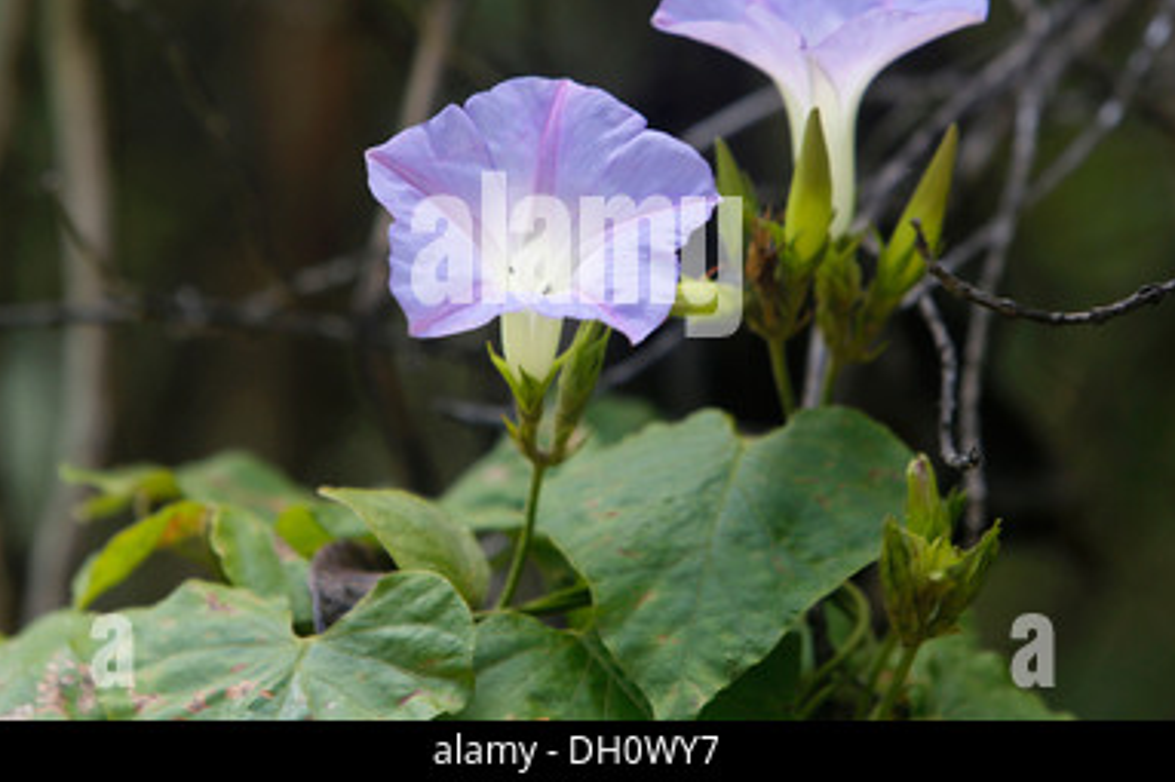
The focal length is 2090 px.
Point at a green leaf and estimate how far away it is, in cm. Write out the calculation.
Location: (296, 670)
Opposite edges: (99, 694), (470, 648)
Size in pixels = √((470 − 99)² + (694 − 648)²) = 374 px
Actual size ≈ 6.5 cm
Distance from the camera = focal length × actual size ÷ size in pixels = 2090 × 6.5 ÷ 374 = 36.3 cm
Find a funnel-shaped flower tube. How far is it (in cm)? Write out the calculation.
Location: (538, 216)
Opposite edges: (391, 225), (713, 210)
Size in pixels = √((713 − 391)² + (225 − 210)²) = 322 px
Actual size ≈ 5.6 cm
Distance from the camera = focal length × actual size ÷ size in pixels = 2090 × 5.6 ÷ 322 = 36.3 cm
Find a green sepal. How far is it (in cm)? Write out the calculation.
Location: (931, 222)
Opposite edges: (885, 299), (955, 127)
Size in pixels = √((955 − 885)² + (299 − 127)²) = 186 px
Actual size ≈ 3.5 cm
Distance from the camera = focal length × actual size ÷ size in pixels = 2090 × 3.5 ÷ 186 = 39.3 cm
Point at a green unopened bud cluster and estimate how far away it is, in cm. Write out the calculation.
Location: (931, 562)
Opposite edges: (928, 461), (928, 639)
Size in pixels = 639 − 461 = 178 px
Actual size ≈ 3.1 cm
Distance from the camera = focal length × actual size ÷ size in pixels = 2090 × 3.1 ÷ 178 = 36.4 cm
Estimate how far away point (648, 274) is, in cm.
35.2
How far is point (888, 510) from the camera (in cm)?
38.7
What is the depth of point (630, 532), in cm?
38.3
